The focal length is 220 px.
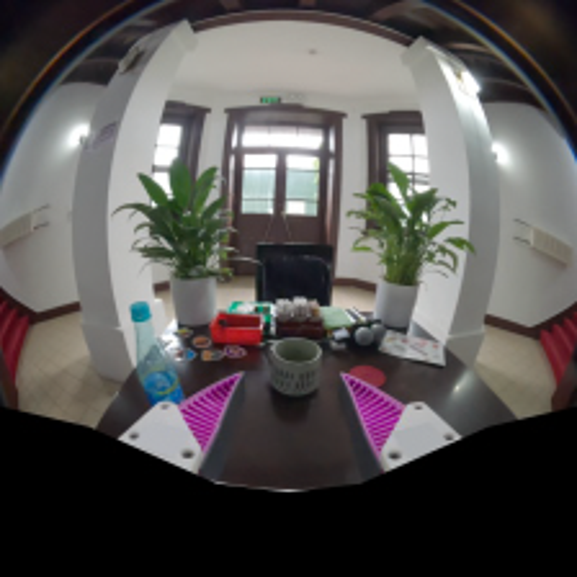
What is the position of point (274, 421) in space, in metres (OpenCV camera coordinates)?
(-0.028, 0.243, 0.356)

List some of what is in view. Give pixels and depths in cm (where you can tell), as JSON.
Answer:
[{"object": "red box", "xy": [240, 328]}, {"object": "clear plastic water bottle", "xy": [150, 351]}, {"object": "dark chair", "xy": [294, 274], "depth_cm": 113.4}, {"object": "dark round table", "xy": [284, 439], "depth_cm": 31.7}, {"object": "small grey-green cup", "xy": [297, 367], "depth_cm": 38.2}, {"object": "wooden door", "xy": [279, 181], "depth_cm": 340.9}]

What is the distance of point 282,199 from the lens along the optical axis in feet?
11.520

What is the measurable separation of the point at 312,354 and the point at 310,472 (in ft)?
0.802

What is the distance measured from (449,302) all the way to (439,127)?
120.4 centimetres

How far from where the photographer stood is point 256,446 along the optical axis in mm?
297

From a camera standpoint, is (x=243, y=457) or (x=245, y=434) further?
(x=245, y=434)

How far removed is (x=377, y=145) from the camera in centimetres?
279.4

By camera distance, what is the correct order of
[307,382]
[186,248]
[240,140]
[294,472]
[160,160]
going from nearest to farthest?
1. [294,472]
2. [307,382]
3. [186,248]
4. [160,160]
5. [240,140]

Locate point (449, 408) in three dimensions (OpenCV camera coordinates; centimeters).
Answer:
(33.9, 25.8, 32.9)

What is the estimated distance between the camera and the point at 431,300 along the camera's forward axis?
1286mm

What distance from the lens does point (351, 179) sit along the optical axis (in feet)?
10.108

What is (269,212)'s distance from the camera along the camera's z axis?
358.5 centimetres

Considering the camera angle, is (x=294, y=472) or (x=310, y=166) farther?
(x=310, y=166)

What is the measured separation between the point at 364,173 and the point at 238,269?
2685 millimetres

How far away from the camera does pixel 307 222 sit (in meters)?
3.660

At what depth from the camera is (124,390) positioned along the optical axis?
362 millimetres

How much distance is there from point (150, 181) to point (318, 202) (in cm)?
332.8
